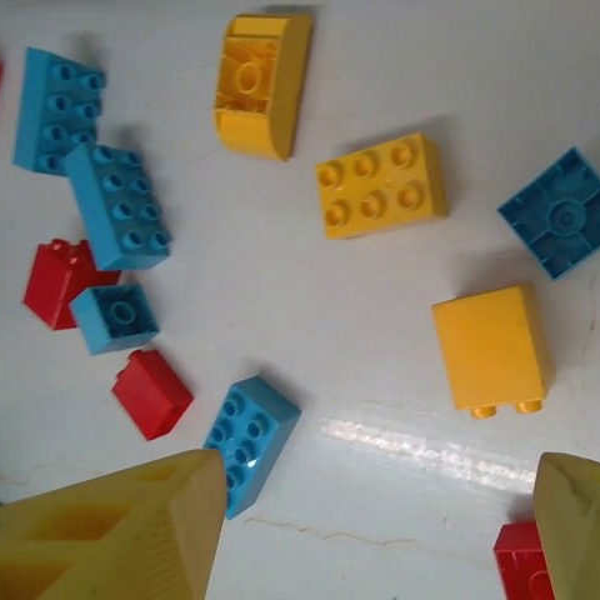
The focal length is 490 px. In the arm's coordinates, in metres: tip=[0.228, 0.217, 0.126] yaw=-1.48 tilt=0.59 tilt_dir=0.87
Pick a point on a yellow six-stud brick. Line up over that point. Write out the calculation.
Yellow six-stud brick: at (383, 186)
Spot straight below the gripper: (481, 385)
Error right in the picture ≈ -0.042 m
Error up in the picture ≈ 0.071 m
Picture right, in the arm's axes = (cos(yaw), sin(yaw)) = (cos(-1.48), sin(-1.48)) = (0.091, -0.996)
Picture up, in the arm's axes = (-sin(yaw), cos(yaw)) = (0.996, 0.091)
Move = error right × picture right + error up × picture up = -0.042 × (0.091, -0.996) + 0.071 × (0.996, 0.091) = (0.067, 0.048) m
Target = tip + move = (0.228, 0.217) + (0.067, 0.048) = (0.295, 0.265) m
Distance to move = √(0.067² + 0.048²) = 0.082 m
Lined up already (within 0.02 m)? 0.082 ≥ 0.02, so no
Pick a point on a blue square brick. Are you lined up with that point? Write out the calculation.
Blue square brick: at (566, 210)
Spot straight below the gripper: (481, 385)
Error right in the picture ≈ 0.025 m
Error up in the picture ≈ 0.060 m
Picture right, in the arm's axes = (cos(yaw), sin(yaw)) = (cos(-1.48), sin(-1.48)) = (0.091, -0.996)
Picture up, in the arm's axes = (-sin(yaw), cos(yaw)) = (0.996, 0.091)
Move = error right × picture right + error up × picture up = 0.025 × (0.091, -0.996) + 0.060 × (0.996, 0.091) = (0.062, -0.019) m
Target = tip + move = (0.228, 0.217) + (0.062, -0.019) = (0.290, 0.198) m
Distance to move = √(0.062² + (-0.019)²) = 0.065 m
Lined up (within 0.02 m)? 0.065 ≥ 0.02, so no
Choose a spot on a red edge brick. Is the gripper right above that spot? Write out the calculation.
Red edge brick: at (523, 558)
Spot straight below the gripper: (481, 385)
Error right in the picture ≈ 0.014 m
Error up in the picture ≈ -0.065 m
Picture right, in the arm's axes = (cos(yaw), sin(yaw)) = (cos(-1.48), sin(-1.48)) = (0.091, -0.996)
Picture up, in the arm's axes = (-sin(yaw), cos(yaw)) = (0.996, 0.091)
Move = error right × picture right + error up × picture up = 0.014 × (0.091, -0.996) + (-0.065) × (0.996, 0.091) = (-0.063, -0.020) m
Target = tip + move = (0.228, 0.217) + (-0.063, -0.020) = (0.165, 0.197) m
Distance to move = √((-0.063)² + (-0.020)²) = 0.066 m
Lined up (within 0.02 m)? 0.066 ≥ 0.02, so no
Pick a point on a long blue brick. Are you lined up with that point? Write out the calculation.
Long blue brick: at (118, 204)
Spot straight below the gripper: (481, 385)
Error right in the picture ≈ -0.184 m
Error up in the picture ≈ 0.072 m
Picture right, in the arm's axes = (cos(yaw), sin(yaw)) = (cos(-1.48), sin(-1.48)) = (0.091, -0.996)
Picture up, in the arm's axes = (-sin(yaw), cos(yaw)) = (0.996, 0.091)
Move = error right × picture right + error up × picture up = -0.184 × (0.091, -0.996) + 0.072 × (0.996, 0.091) = (0.055, 0.190) m
Target = tip + move = (0.228, 0.217) + (0.055, 0.190) = (0.283, 0.407) m
Distance to move = √(0.055² + 0.190²) = 0.198 m
Lined up (within 0.02 m)? 0.198 ≥ 0.02, so no
